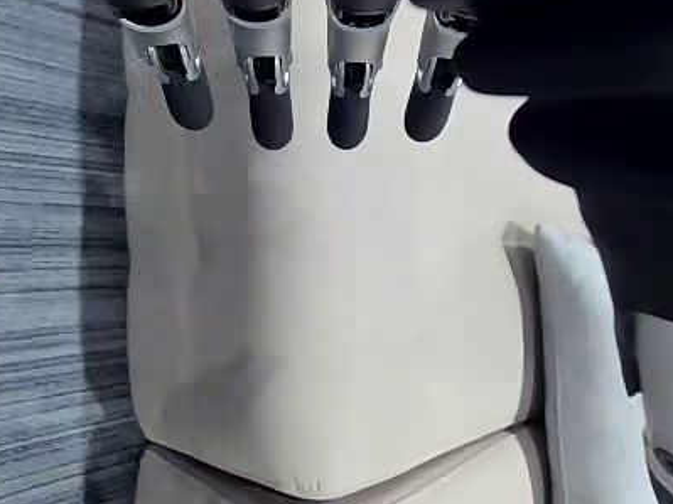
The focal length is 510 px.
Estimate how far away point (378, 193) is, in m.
0.43
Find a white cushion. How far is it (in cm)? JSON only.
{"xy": [331, 321], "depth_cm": 40.7}
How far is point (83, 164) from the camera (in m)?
0.58
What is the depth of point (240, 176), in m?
0.44
